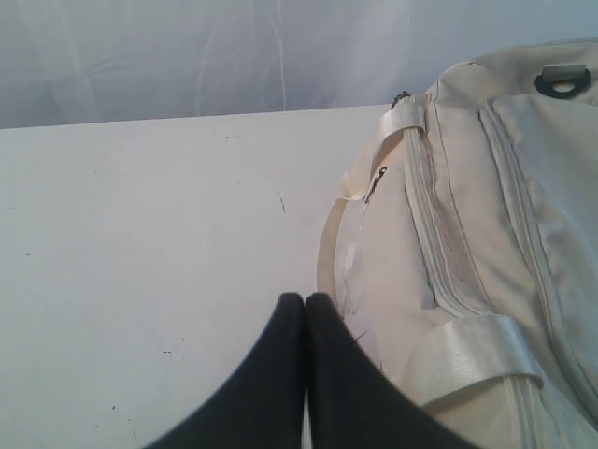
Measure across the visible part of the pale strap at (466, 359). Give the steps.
Physical span ≈ 3.8 cm
Edges: (460, 319), (471, 385)
Apparent span = √((471 - 460)² + (385 - 319)²) = 67 px
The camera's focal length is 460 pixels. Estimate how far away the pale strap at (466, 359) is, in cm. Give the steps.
Distance from the camera = focal length · physical span / apparent span = 460 · 3.8 / 67 = 26.1 cm
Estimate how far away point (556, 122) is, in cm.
39.5
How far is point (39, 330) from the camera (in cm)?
40.0
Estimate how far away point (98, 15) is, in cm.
66.2
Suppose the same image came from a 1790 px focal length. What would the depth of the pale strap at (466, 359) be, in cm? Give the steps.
Distance from the camera = focal length · physical span / apparent span = 1790 · 3.8 / 67 = 101.5 cm
